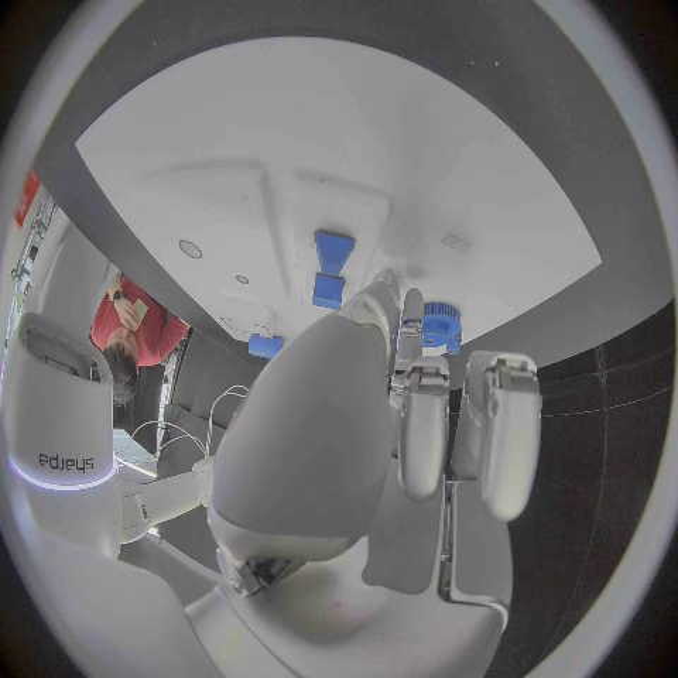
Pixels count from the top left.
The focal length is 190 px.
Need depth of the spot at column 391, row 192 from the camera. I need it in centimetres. 8.1
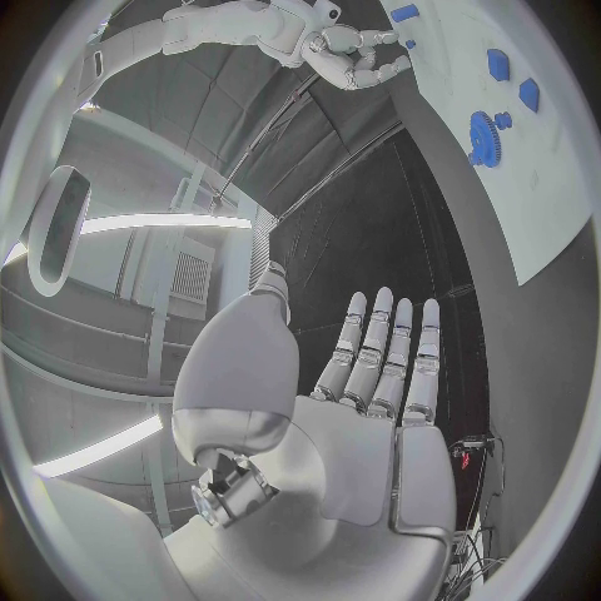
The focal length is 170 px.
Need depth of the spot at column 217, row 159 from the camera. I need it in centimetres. 100.4
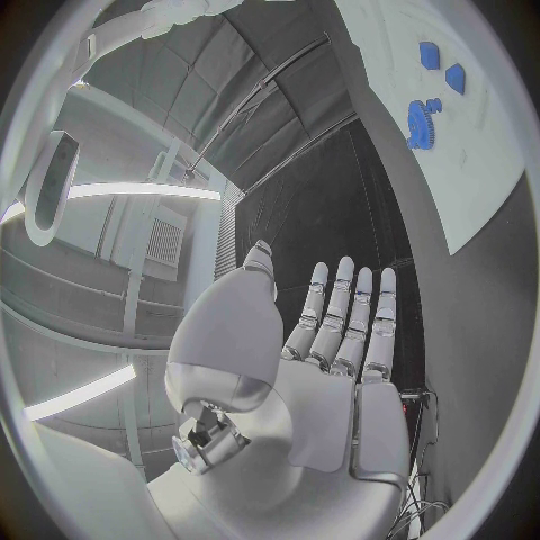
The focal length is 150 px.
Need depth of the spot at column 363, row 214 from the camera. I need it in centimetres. 67.6
